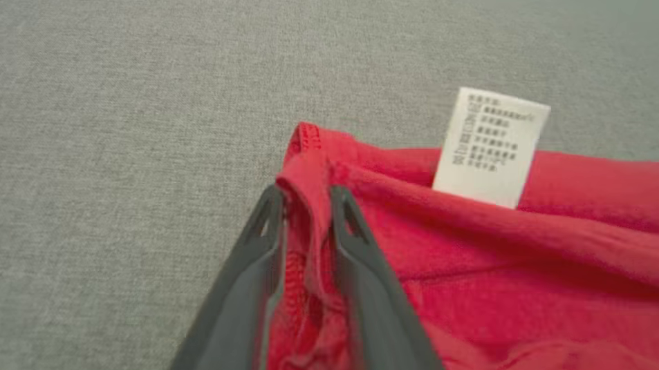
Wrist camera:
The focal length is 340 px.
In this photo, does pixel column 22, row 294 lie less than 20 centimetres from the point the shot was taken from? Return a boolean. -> True
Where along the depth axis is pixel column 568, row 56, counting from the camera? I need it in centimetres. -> 23.0 centimetres.
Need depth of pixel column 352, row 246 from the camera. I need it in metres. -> 0.079 metres.
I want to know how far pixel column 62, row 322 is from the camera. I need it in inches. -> 3.8 inches.
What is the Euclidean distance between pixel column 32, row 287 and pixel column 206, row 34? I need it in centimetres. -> 14.5 centimetres.
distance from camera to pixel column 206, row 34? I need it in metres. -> 0.179 metres.
